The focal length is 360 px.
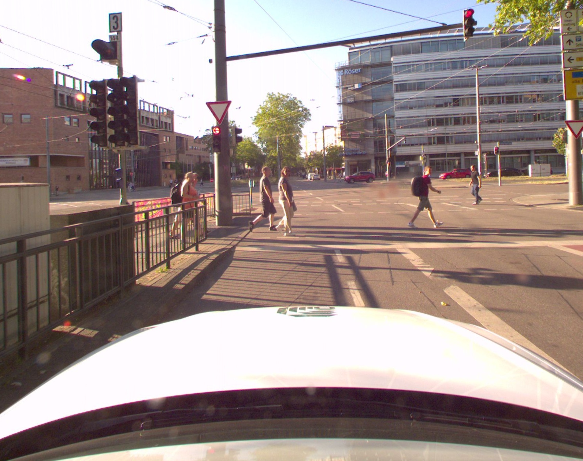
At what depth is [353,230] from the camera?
9678mm

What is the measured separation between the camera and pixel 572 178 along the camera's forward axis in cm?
2757

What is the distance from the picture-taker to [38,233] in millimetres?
3113

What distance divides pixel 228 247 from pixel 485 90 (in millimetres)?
65542

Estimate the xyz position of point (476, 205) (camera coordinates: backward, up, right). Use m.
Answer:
(-15.47, 1.10, 8.20)

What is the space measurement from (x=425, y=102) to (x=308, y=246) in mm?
61171

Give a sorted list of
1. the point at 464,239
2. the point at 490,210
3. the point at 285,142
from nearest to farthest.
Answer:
the point at 464,239 < the point at 490,210 < the point at 285,142

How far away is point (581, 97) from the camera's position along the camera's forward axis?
42.2ft

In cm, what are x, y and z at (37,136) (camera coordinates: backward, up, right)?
(-5617, 1486, -4037)

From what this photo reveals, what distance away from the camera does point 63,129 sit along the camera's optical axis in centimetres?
5874

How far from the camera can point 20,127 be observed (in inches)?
2192

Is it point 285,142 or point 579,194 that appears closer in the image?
point 579,194

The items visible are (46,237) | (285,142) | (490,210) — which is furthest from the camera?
(285,142)

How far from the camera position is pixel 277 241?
8.33 metres

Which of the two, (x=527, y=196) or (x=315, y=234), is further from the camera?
(x=527, y=196)

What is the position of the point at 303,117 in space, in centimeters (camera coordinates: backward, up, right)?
(-6835, 2216, 248)

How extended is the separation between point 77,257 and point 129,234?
1049 millimetres

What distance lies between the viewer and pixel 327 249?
741 centimetres

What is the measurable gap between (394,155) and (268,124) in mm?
24777

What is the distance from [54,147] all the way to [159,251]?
64.4 meters

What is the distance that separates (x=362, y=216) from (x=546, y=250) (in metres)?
6.31

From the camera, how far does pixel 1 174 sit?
185 ft

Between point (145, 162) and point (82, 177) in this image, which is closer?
point (82, 177)
